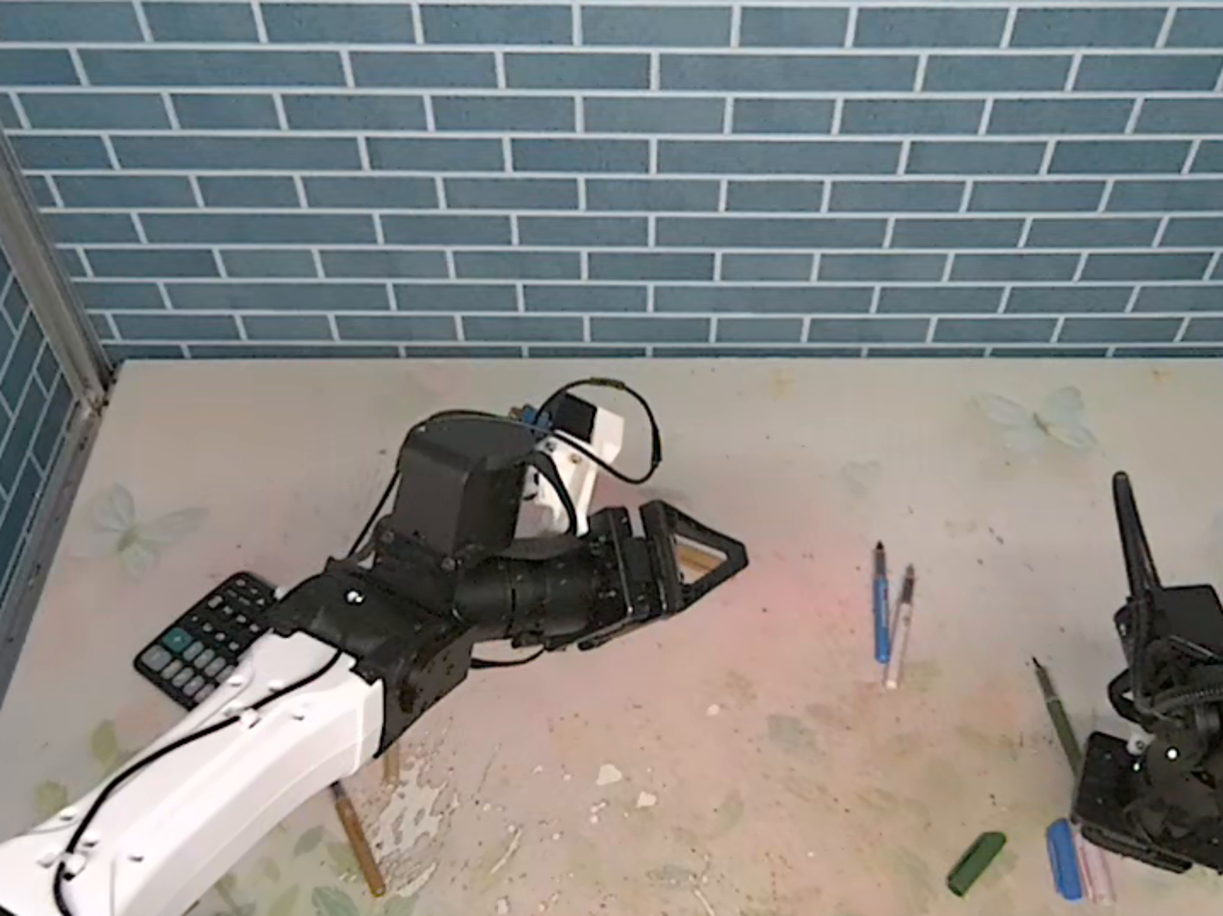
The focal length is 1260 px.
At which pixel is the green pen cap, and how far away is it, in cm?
(974, 862), 91.3 cm
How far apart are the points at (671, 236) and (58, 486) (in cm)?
63.4
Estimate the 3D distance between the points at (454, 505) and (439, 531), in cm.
1.7
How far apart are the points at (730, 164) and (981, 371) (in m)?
0.362
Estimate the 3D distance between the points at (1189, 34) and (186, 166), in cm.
84.2
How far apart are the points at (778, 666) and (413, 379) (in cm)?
46.6
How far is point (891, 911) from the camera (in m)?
0.896
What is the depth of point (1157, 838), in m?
0.799
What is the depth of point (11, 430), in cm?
113.5
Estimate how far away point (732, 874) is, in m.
0.911
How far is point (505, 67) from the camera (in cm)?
102.0
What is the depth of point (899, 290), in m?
1.196
